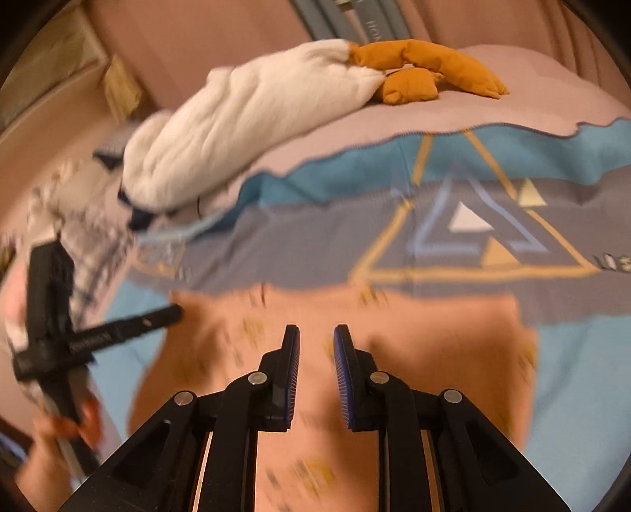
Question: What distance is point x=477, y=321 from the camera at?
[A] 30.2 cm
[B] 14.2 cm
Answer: B

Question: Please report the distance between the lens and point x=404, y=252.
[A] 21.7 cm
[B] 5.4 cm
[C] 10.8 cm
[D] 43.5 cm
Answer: A

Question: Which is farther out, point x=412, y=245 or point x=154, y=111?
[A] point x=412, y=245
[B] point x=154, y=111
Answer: B

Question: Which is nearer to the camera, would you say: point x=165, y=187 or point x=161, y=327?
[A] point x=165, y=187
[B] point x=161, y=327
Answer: B

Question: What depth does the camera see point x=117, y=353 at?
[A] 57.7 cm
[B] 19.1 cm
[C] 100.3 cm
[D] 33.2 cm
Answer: D

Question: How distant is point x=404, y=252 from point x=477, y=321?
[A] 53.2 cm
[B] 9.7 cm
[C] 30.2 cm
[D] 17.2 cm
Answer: B

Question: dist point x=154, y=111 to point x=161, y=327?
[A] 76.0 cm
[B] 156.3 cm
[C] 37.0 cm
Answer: B

